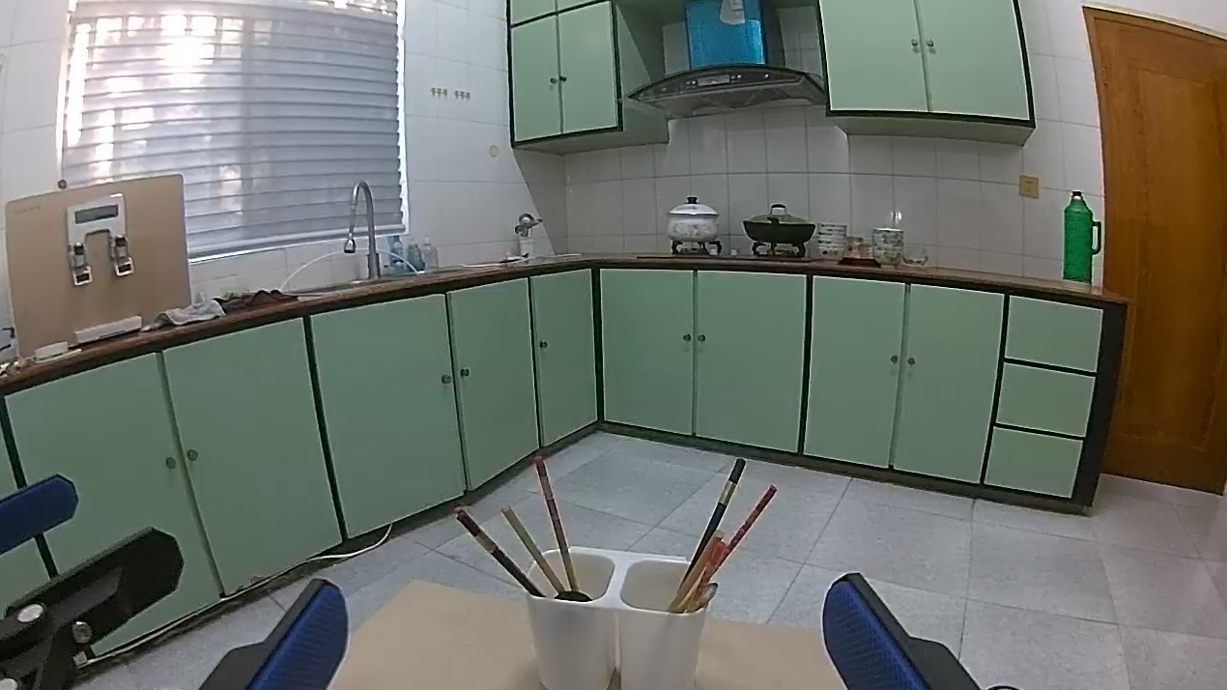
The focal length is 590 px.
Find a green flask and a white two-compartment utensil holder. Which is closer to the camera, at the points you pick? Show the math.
Green flask: pixel (1075, 269), depth ≈ 152.0 cm
White two-compartment utensil holder: pixel (624, 631), depth ≈ 45.2 cm
Depths: 45.2 < 152.0
Closer: white two-compartment utensil holder
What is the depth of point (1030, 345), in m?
1.562
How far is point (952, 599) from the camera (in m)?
1.297
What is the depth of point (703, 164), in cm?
262.4
